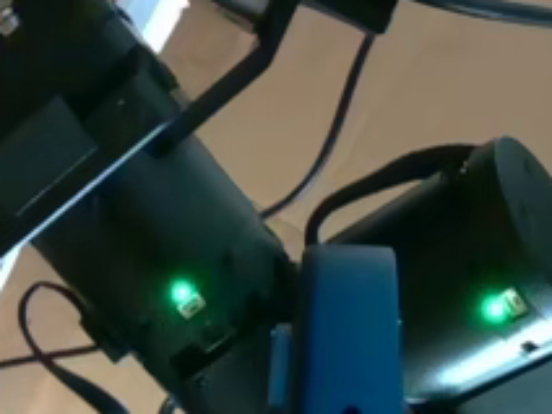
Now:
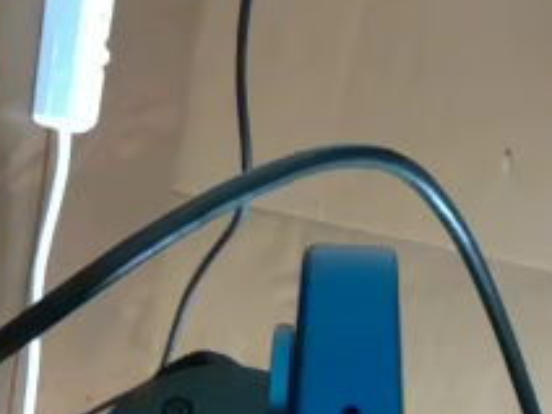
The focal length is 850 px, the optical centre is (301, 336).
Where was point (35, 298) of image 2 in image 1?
hidden
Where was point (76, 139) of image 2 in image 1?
hidden
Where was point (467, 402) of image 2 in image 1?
out of view
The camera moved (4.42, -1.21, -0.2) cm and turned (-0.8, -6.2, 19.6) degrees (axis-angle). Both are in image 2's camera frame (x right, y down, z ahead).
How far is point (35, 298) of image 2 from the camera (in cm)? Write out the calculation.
Same point in image 1: hidden, so can't triangulate
Depth by eye ~ 56.9 cm
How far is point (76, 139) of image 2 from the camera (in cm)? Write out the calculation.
Same point in image 1: hidden, so can't triangulate
Depth by eye ~ 60.0 cm
